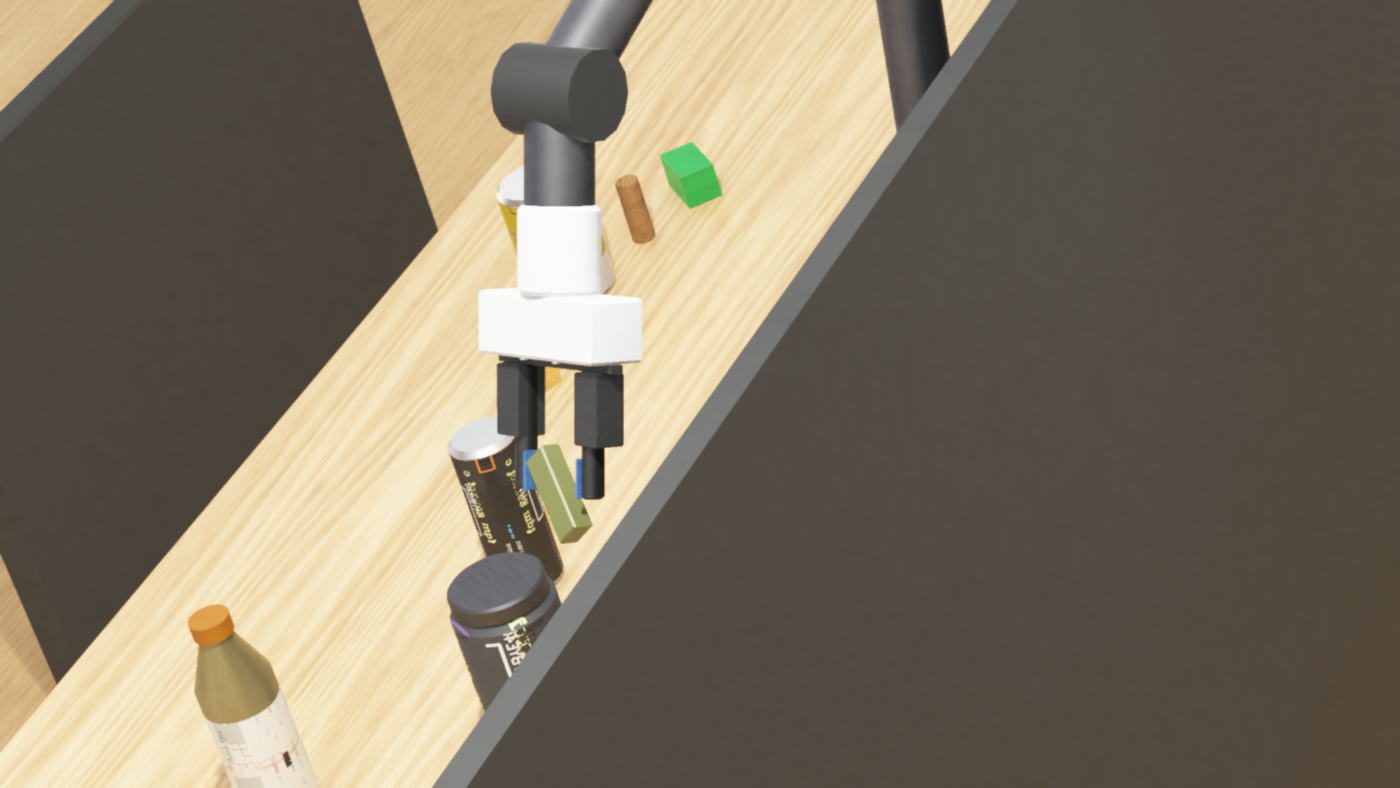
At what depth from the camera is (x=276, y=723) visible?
9.264ft

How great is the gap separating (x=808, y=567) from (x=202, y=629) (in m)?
0.564

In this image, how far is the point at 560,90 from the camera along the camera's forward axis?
2.469 meters

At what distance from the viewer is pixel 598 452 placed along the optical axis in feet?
8.186

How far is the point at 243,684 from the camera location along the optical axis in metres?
2.801

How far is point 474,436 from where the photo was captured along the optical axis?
9.828ft

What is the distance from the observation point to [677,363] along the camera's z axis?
129.10 inches

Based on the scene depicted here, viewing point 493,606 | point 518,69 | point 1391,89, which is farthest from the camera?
point 1391,89

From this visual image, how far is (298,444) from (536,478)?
829mm

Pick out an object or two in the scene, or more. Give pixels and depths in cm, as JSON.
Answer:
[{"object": "block", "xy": [559, 493], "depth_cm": 251.8}, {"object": "cylinder", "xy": [635, 209], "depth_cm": 344.8}]

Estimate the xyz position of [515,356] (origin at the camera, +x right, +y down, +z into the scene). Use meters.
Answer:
(-0.115, -0.023, 2.528)

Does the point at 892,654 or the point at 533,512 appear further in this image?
the point at 533,512

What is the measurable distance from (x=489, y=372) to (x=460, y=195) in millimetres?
1899

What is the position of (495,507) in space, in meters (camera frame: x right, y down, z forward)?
(-0.151, 0.084, 2.998)

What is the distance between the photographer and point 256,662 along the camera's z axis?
2.811 m

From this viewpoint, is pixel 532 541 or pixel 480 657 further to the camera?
pixel 532 541

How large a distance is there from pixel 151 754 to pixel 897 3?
79.9 centimetres

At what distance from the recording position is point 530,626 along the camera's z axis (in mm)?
2792
